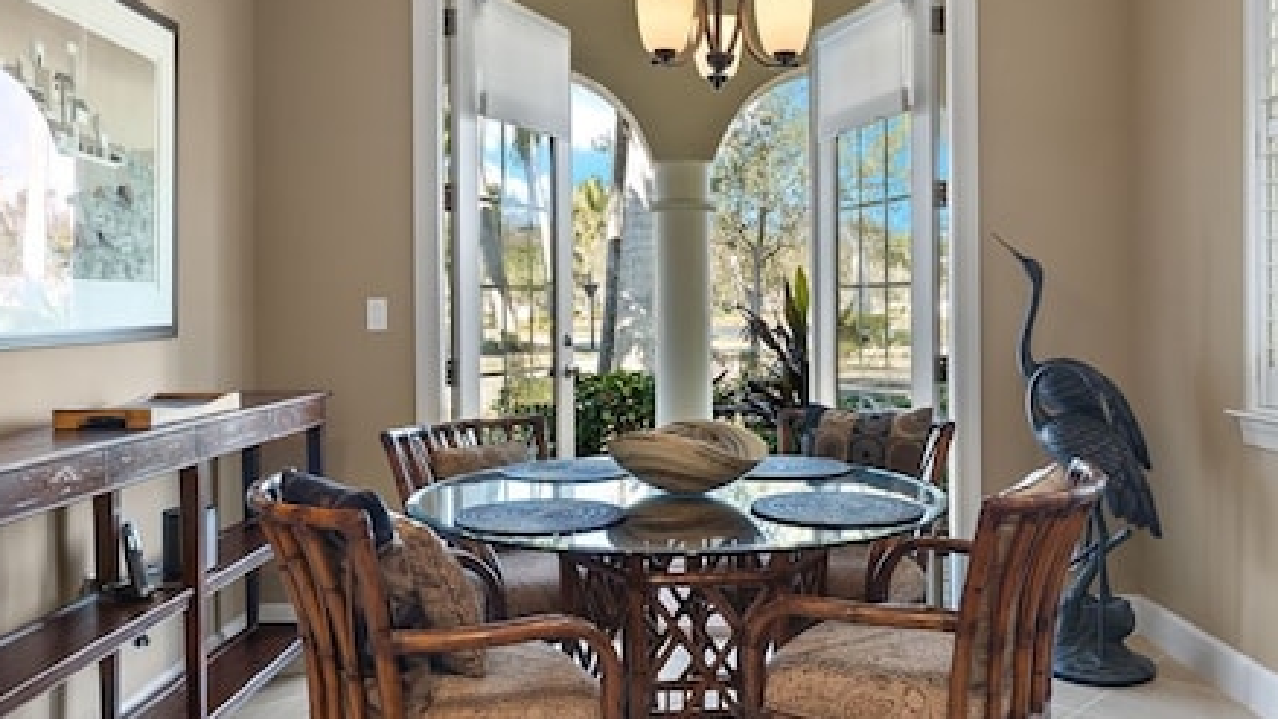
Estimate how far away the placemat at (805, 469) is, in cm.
281.2
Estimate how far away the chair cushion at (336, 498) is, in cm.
177.9
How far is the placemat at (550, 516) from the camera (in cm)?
227.0
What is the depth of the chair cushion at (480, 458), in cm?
309.3
